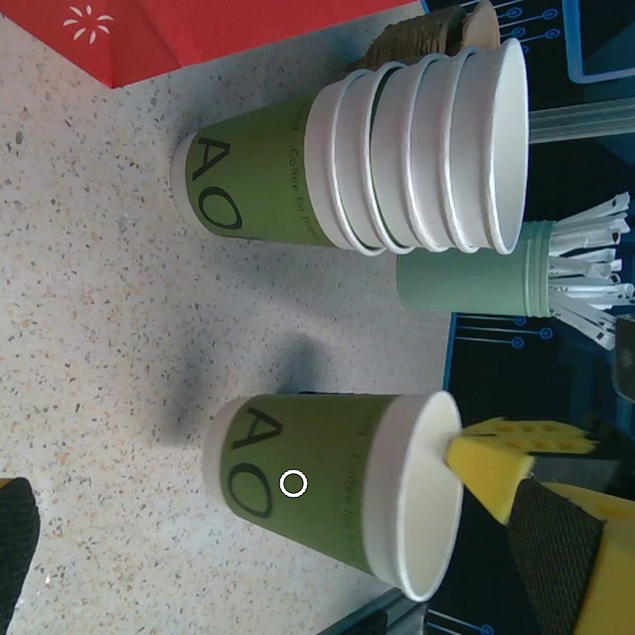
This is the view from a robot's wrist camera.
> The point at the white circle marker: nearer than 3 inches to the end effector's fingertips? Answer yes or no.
no
